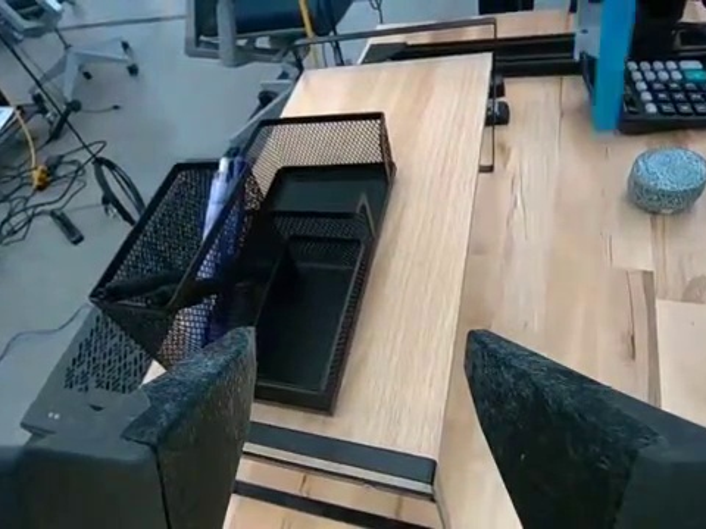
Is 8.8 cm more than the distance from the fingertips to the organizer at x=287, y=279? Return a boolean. false
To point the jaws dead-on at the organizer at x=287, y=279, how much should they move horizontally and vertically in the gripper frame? left by 3.4 cm, then down by 6.1 cm
